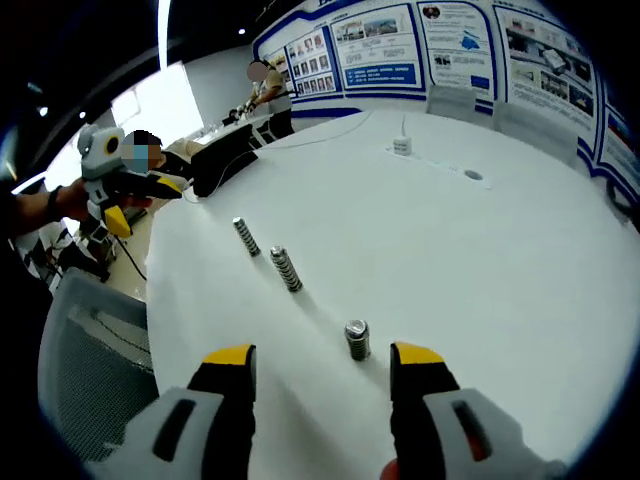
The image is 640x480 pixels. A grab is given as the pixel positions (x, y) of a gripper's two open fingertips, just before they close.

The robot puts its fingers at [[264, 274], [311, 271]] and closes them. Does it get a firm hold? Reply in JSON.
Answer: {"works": true}

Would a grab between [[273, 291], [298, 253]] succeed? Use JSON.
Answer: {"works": true}

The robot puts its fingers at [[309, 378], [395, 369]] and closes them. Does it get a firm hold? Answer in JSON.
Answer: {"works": false, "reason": "misses"}

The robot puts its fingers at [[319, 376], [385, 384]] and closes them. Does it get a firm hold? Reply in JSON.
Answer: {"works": false, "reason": "misses"}

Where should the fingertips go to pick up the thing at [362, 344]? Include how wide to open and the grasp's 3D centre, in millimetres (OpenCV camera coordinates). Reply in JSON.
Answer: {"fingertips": [[319, 345], [399, 340]], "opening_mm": 59, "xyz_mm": [25, 69, 138]}

